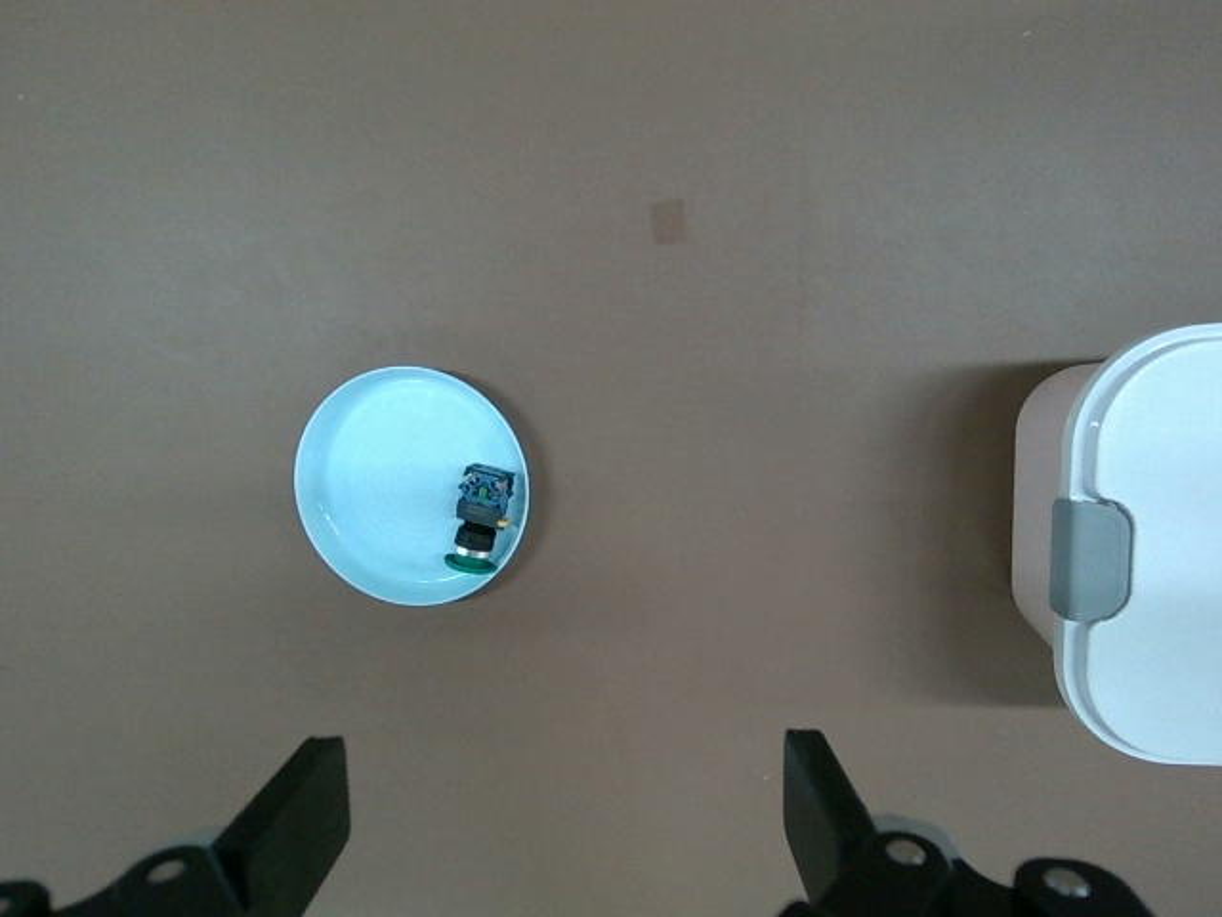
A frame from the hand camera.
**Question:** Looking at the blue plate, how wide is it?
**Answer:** 18.4cm

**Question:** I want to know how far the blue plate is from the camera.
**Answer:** 58.5cm

